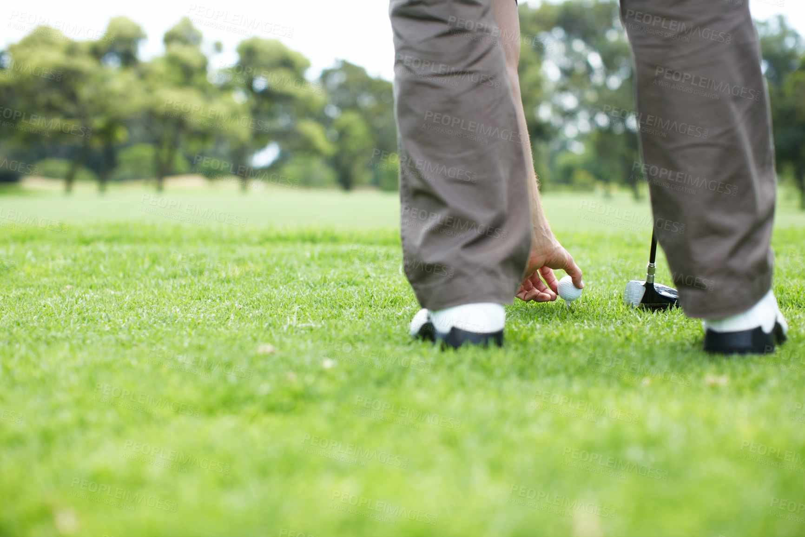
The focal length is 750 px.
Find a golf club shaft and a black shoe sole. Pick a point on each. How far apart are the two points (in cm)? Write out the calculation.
Golf club shaft: at (652, 260), depth ≈ 139.5 cm
Black shoe sole: at (744, 341), depth ≈ 101.8 cm
Offset in the image plane ≈ 11.4 cm
Depth offset = 139.5 - 101.8 = 37.7 cm
Total distance = sqrt(offset in the image plane^2 + depth offset^2) = sqrt(11.4^2 + 37.7^2) = 39.4 cm
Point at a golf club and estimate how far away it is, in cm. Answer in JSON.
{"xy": [650, 289], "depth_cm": 137.0}
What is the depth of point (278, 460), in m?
0.767
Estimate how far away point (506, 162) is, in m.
1.061
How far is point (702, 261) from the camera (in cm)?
100.9
